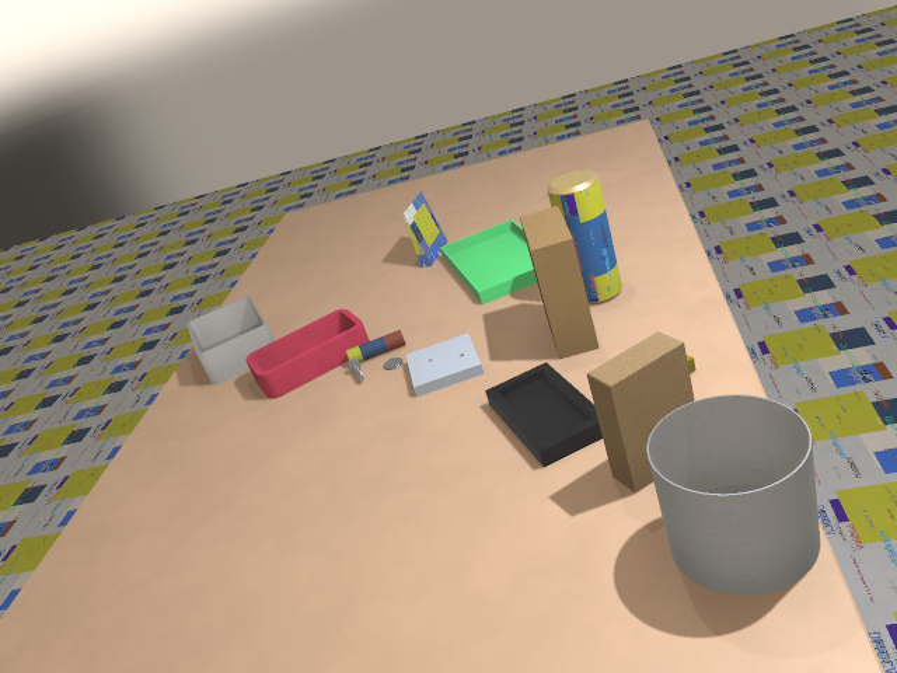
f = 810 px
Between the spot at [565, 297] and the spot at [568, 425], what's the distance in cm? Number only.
14

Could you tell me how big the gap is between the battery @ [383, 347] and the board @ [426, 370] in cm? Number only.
4

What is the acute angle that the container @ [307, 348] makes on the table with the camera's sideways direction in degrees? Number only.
29

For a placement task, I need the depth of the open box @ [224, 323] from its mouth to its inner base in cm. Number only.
4

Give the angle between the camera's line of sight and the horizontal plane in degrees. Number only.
28

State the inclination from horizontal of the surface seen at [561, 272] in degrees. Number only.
90

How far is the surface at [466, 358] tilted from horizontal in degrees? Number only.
0

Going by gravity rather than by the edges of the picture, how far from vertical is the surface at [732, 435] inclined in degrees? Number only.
1

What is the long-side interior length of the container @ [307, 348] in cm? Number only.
12

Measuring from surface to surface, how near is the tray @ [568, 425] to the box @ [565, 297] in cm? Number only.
3

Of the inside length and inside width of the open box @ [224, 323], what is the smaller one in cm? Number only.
8

